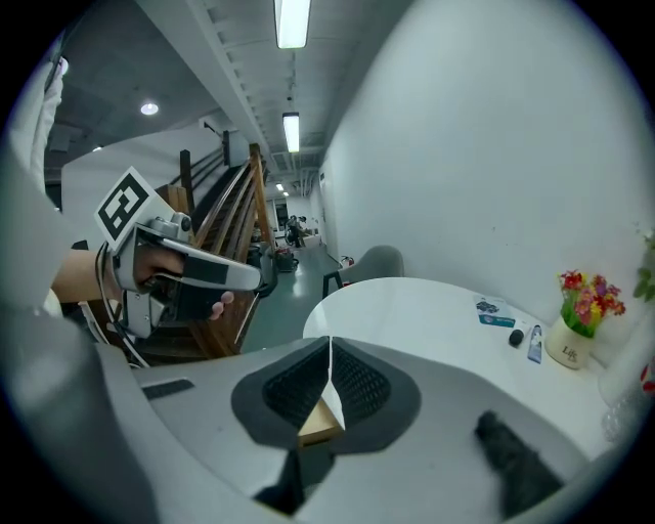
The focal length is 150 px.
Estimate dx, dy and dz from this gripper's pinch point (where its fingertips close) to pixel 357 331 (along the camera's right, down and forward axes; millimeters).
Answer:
(73, 124, 263)

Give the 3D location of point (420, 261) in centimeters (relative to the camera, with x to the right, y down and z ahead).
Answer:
(47.7, 0.2, 76.9)

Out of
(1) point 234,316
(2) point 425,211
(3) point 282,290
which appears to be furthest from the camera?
(3) point 282,290

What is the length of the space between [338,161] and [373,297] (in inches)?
84.06

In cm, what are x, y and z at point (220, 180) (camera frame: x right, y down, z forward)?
(-283.7, -205.8, 318.8)

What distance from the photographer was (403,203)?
83.0 cm

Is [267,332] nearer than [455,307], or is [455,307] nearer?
[455,307]

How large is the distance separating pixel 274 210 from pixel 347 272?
400.2 centimetres

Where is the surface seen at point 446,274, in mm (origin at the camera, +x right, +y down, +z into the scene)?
(511, 61, 595)

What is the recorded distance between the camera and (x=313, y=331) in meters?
0.38

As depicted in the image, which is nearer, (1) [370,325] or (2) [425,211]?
(1) [370,325]

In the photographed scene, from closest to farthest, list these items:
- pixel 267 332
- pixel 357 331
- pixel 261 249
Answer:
pixel 357 331 → pixel 267 332 → pixel 261 249

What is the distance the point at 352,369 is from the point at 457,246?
2.212 ft

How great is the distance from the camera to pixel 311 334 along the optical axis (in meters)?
0.37

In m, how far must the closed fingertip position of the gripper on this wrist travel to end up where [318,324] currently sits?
0.33

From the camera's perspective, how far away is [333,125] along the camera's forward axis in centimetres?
190.1

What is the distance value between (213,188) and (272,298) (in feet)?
10.03

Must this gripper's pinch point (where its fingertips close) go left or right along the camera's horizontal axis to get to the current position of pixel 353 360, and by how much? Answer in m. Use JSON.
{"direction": "right", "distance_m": 0.019}

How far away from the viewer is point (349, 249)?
208.1 cm

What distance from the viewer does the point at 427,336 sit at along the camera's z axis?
12.31 inches

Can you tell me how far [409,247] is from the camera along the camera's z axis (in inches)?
33.21

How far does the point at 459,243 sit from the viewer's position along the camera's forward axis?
51.3 cm

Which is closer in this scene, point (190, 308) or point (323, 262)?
point (190, 308)

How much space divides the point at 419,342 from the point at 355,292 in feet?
0.92

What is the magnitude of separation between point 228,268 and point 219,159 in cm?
505.5

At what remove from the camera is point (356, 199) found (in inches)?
61.37

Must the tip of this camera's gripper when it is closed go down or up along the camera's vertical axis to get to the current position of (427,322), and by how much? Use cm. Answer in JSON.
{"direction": "down", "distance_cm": 11.0}
